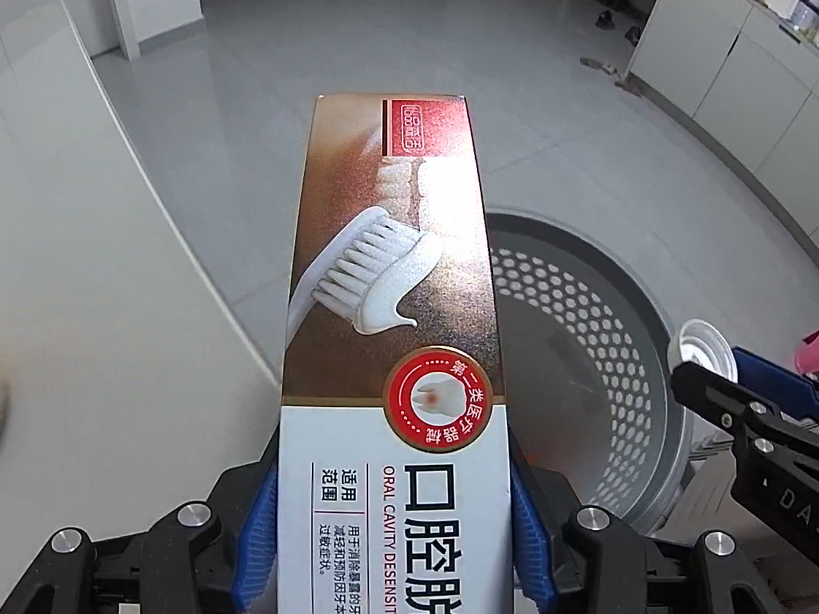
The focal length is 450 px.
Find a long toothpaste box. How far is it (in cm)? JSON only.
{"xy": [394, 384], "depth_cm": 10.0}
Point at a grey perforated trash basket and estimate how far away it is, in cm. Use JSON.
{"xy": [599, 340], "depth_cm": 35.7}
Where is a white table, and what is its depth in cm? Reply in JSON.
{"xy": [51, 238], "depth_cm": 25.2}
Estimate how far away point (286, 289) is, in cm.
112.0
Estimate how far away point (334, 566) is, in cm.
8.4
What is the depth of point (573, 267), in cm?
34.3
